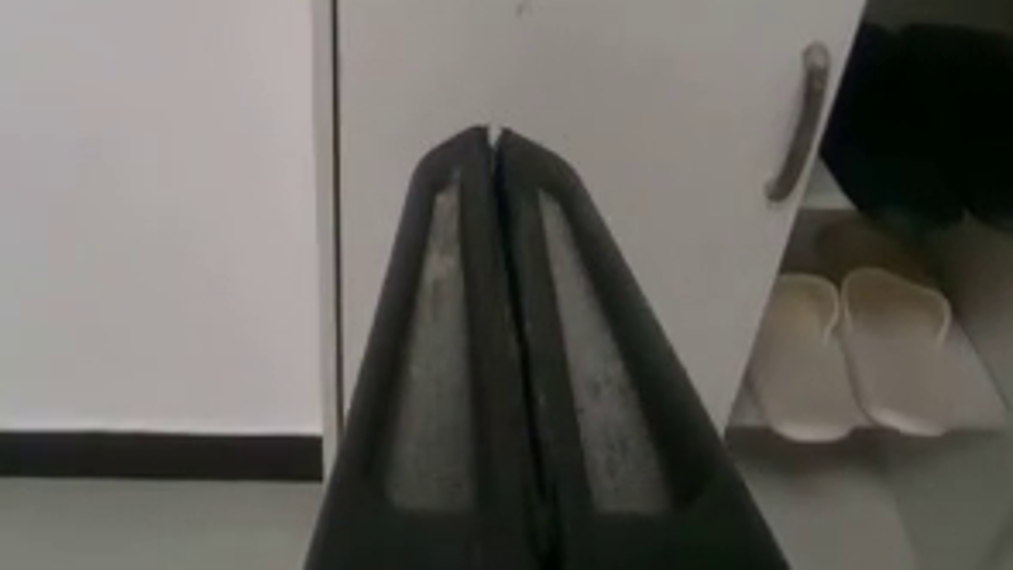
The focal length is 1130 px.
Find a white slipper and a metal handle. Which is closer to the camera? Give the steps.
White slipper: pixel (928, 393), depth: about 87.6 cm
Metal handle: pixel (784, 183), depth: about 60.5 cm
Depths: 60.5 < 87.6
Closer: metal handle
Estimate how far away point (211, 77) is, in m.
0.91
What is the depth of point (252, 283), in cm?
105.5
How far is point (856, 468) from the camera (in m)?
1.10
